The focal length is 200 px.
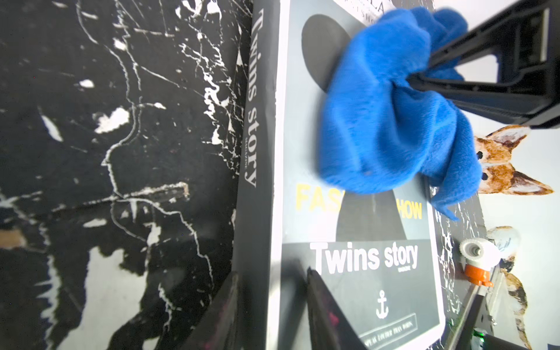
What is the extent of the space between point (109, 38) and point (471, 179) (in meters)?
0.239

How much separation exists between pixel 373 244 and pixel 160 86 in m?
0.147

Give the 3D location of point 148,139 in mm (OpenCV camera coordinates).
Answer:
(-60, -14, 93)

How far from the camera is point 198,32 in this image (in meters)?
0.114

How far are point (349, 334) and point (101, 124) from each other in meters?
0.117

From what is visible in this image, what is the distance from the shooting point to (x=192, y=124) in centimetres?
10.5

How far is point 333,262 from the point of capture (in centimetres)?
10.1

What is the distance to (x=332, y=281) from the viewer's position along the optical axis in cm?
9.8

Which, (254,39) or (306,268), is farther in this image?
(254,39)

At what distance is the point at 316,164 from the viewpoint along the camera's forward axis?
0.106 m

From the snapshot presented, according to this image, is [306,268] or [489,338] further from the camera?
[489,338]

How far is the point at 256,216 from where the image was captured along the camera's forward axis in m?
0.093

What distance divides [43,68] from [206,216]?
8.5cm

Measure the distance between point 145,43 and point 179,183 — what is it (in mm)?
67

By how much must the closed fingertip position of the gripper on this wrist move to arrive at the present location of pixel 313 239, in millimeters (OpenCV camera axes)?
(19, -19, 1)

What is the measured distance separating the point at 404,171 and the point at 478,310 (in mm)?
381

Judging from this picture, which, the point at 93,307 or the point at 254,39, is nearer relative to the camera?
the point at 93,307

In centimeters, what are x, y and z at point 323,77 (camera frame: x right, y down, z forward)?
(3.0, -5.4, 12.0)

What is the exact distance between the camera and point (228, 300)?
68 millimetres

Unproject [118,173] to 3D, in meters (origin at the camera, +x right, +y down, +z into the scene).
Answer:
(-0.068, 0.001, 0.085)

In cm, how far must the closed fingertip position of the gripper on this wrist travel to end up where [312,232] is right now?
2.9

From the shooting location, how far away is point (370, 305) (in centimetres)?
11.2

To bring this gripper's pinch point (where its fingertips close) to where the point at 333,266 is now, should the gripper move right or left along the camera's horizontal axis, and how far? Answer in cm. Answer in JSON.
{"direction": "right", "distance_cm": 3.0}

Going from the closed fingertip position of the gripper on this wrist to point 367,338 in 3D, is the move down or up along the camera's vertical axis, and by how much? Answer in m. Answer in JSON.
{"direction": "down", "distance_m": 0.035}

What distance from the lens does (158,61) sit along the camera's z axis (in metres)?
0.100

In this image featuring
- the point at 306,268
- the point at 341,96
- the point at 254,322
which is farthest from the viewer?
the point at 341,96

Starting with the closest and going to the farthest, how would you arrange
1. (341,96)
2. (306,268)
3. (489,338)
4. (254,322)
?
(254,322) → (306,268) → (341,96) → (489,338)
